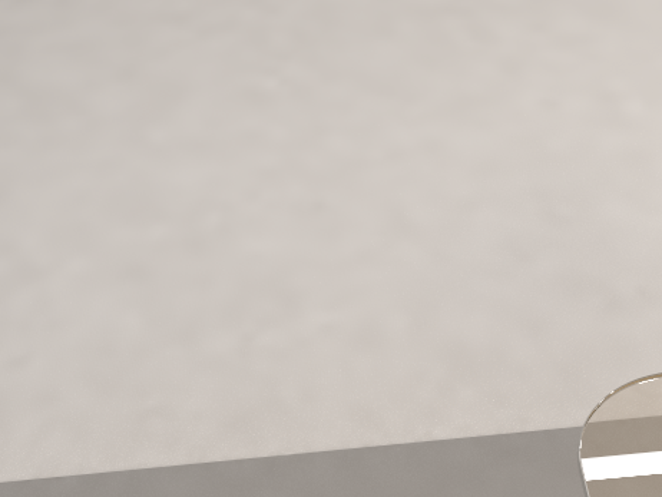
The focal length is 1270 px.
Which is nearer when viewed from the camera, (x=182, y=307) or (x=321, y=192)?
(x=182, y=307)

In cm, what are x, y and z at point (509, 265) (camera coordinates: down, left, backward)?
(4, -49, -357)

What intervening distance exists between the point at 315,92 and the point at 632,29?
1085 mm

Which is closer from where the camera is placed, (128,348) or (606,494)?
(606,494)

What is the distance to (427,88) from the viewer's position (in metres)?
4.10

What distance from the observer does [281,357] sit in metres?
3.37

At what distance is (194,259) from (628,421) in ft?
5.21

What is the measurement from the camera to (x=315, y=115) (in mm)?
4025

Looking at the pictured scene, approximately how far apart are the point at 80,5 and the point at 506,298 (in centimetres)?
196

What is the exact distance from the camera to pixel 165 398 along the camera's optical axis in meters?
3.28

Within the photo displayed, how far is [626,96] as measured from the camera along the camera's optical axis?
4.05 metres

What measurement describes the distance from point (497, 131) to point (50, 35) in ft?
5.23

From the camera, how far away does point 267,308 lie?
11.4 ft

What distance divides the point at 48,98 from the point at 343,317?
4.44ft

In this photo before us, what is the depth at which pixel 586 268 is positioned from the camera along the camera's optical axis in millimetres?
3560

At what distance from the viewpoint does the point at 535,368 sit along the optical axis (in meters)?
3.33

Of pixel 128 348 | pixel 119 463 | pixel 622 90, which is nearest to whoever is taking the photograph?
pixel 119 463

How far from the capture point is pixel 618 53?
13.8ft

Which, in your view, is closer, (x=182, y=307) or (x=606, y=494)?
(x=606, y=494)

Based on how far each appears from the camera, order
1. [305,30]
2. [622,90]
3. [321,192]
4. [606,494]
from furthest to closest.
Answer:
[305,30] > [622,90] > [321,192] > [606,494]

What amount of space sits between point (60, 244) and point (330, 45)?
1.20 meters

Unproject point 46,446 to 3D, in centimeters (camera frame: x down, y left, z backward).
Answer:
(49, 71, -319)

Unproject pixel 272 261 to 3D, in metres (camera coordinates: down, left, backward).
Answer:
(0.04, 0.16, -3.60)
